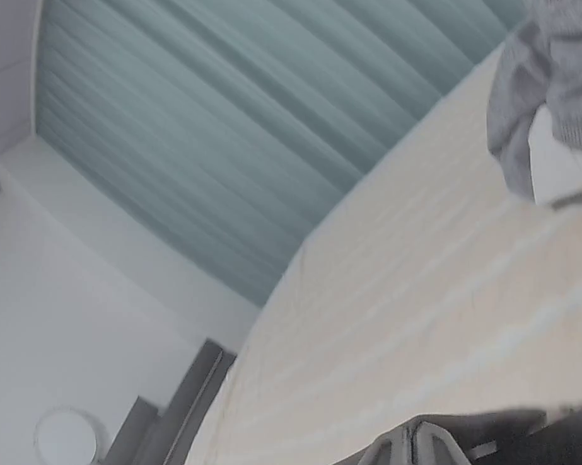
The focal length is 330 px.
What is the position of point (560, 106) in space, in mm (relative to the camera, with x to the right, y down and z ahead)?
(165, -88, 156)

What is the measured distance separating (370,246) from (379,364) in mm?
321

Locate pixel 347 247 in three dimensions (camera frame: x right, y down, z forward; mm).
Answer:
(133, 36, 774)

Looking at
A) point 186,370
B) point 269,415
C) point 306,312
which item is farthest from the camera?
point 186,370

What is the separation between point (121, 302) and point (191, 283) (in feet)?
1.863

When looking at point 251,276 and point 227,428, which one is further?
point 251,276

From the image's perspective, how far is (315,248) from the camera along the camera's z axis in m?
1.215

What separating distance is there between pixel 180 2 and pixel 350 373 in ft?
6.328

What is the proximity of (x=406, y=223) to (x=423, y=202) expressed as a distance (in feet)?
0.151

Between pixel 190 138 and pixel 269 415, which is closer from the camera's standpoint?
pixel 269 415

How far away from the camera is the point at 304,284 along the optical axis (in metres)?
0.965

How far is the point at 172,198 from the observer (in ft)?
8.046

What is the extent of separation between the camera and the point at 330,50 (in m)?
1.403

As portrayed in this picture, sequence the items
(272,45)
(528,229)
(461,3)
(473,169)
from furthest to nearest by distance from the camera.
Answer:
(272,45)
(461,3)
(473,169)
(528,229)

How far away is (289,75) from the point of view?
1.559 metres

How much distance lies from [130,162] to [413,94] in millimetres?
2036

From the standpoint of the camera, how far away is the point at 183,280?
2707 mm

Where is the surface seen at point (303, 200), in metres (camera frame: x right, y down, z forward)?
(0.071, -0.191, 1.962)

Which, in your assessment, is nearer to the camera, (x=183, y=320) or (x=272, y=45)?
(x=272, y=45)

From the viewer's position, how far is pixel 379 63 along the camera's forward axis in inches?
52.61

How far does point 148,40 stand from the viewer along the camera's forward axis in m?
1.773

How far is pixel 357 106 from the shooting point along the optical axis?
4.908 ft

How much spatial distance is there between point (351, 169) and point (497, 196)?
1.435 metres
